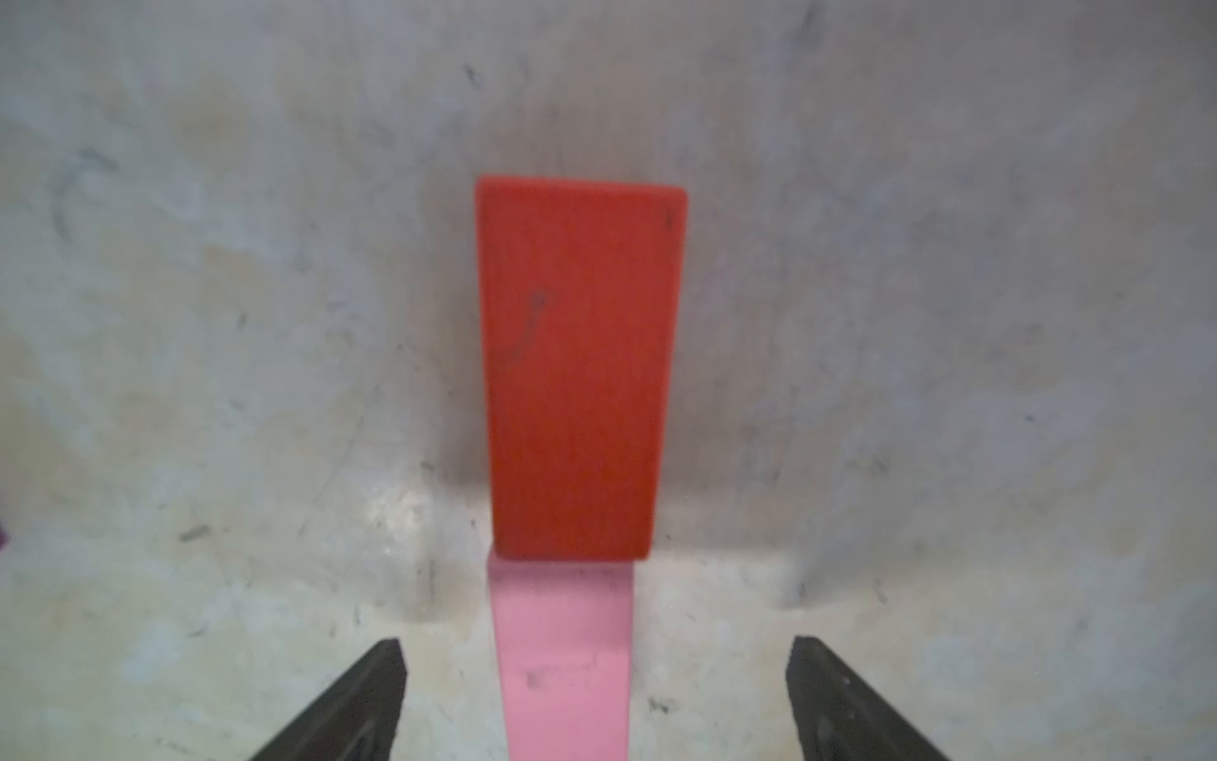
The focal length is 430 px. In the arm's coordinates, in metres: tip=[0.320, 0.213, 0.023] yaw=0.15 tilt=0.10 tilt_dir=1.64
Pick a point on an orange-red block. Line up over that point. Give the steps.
Orange-red block: pixel (572, 479)
Where the gripper would land: (604, 641)
Error right in the picture: about -0.006 m
Error up in the picture: about 0.043 m
Picture right, in the arm's axes = (cos(yaw), sin(yaw)) = (cos(0.15), sin(0.15)) = (0.989, 0.149)
Picture up, in the arm's axes = (-sin(yaw), cos(yaw)) = (-0.149, 0.989)
Move = error right * picture right + error up * picture up = -0.006 * (0.989, 0.149) + 0.043 * (-0.149, 0.989) = (-0.012, 0.042) m
New position = tip + move = (0.320, 0.213) + (-0.012, 0.042) = (0.308, 0.255) m
Length of the move = sqrt((-0.012)^2 + 0.042^2) = 0.044 m
Lined up before the move (within 0.02 m)? 0.044 >= 0.02, so no
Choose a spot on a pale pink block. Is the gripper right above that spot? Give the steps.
Pale pink block: pixel (564, 606)
Where the gripper would land: (604, 641)
Error right in the picture: about -0.008 m
Error up in the picture: about 0.016 m
Picture right, in the arm's axes = (cos(yaw), sin(yaw)) = (cos(0.15), sin(0.15)) = (0.989, 0.149)
Picture up, in the arm's axes = (-sin(yaw), cos(yaw)) = (-0.149, 0.989)
Move = error right * picture right + error up * picture up = -0.008 * (0.989, 0.149) + 0.016 * (-0.149, 0.989) = (-0.010, 0.015) m
New position = tip + move = (0.320, 0.213) + (-0.010, 0.015) = (0.310, 0.228) m
Length of the move = sqrt((-0.010)^2 + 0.015^2) = 0.018 m
Lined up (within 0.02 m)? 0.018 < 0.02, so yes
